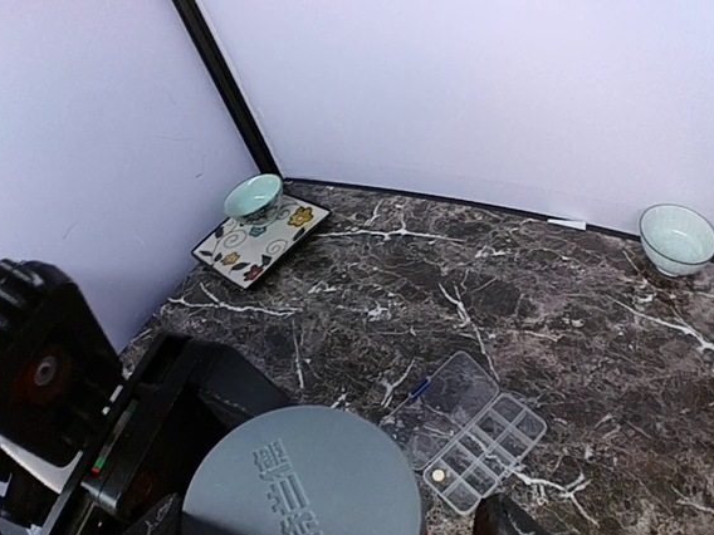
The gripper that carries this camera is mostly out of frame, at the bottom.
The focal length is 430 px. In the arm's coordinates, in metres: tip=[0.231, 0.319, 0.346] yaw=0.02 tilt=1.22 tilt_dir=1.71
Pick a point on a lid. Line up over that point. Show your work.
Lid: at (303, 507)
Going straight down, the gripper lands at: (334, 520)
Gap right in the image ~ 0.000 m
Gap up in the image ~ -0.002 m
Image right, in the arm's axes = (cos(yaw), sin(yaw)) = (cos(0.02), sin(0.02)) = (1.000, 0.020)
Image up, in the arm's axes = (-sin(yaw), cos(yaw)) = (-0.020, 1.000)
Move = gap right * image right + gap up * image up = 0.000 * (1.000, 0.020) + (-0.002) * (-0.020, 1.000) = (0.000, -0.002) m
Target = tip + move = (0.231, 0.319) + (0.000, -0.002) = (0.231, 0.317) m
Length of the move = sqrt(0.000**2 + (-0.002)**2) = 0.002 m
Lined up already (within 0.02 m)? 0.002 < 0.02, so yes
